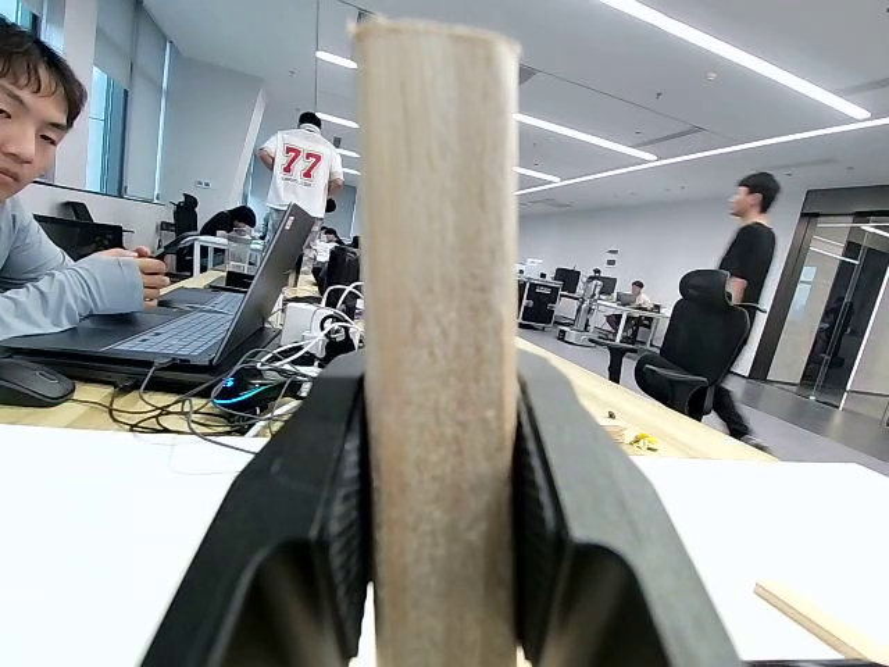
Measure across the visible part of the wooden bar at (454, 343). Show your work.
Physical span ≈ 2.2 cm
Edges: (368, 343), (513, 343)
Apparent span = 513 - 368 = 145 px
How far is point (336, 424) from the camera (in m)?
0.07
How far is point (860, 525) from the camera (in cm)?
47.3
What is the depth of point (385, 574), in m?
0.07
